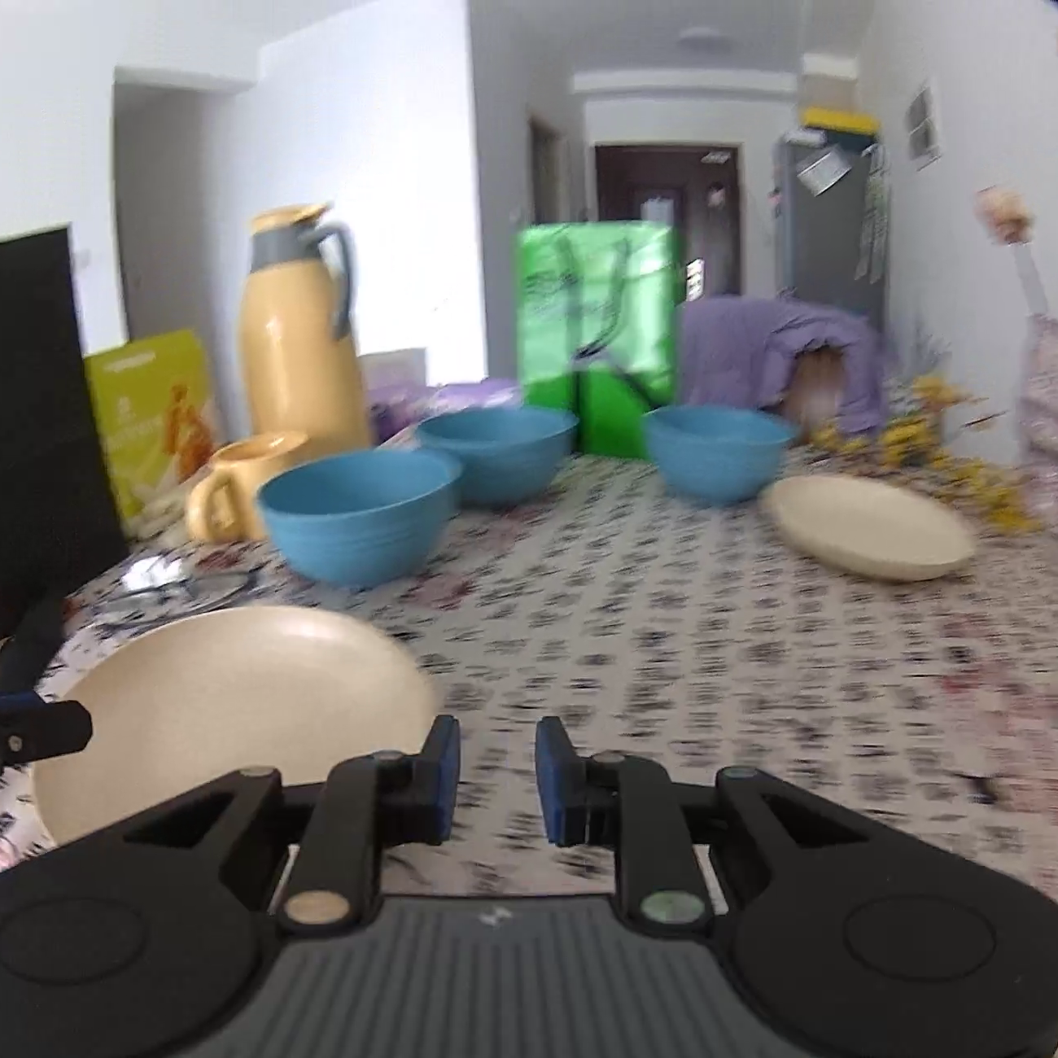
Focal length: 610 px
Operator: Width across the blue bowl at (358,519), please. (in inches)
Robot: Maybe 5.3 inches.
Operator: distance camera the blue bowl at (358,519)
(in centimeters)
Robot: It's 37.9 centimeters away.
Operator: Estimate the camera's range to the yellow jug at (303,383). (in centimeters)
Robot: Depth: 61.6 centimeters.
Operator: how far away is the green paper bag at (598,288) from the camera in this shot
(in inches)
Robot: 24.3 inches or so.
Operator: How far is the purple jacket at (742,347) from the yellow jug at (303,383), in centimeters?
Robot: My estimate is 98.0 centimeters.
